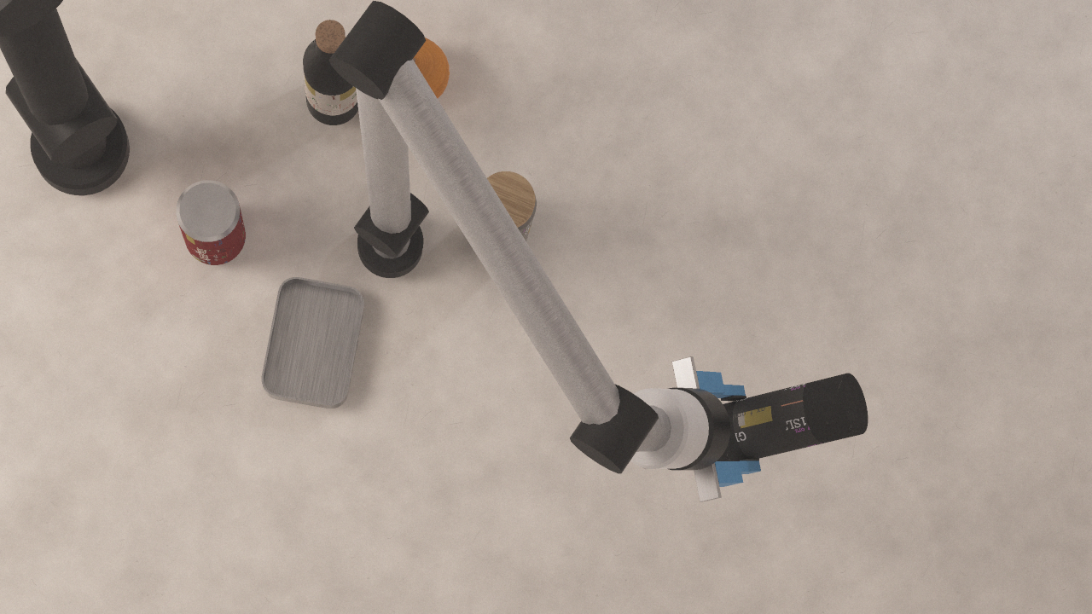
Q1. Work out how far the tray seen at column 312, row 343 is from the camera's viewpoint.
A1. ~2.45m

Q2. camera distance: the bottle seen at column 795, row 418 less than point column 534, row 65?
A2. yes

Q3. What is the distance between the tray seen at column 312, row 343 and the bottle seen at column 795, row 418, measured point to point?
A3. ~0.58m

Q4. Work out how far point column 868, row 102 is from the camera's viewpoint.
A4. ~2.56m

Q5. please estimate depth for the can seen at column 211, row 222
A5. ~2.35m

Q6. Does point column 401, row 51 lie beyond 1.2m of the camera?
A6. yes

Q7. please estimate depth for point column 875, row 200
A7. ~2.53m

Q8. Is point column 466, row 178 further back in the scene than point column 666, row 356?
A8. no

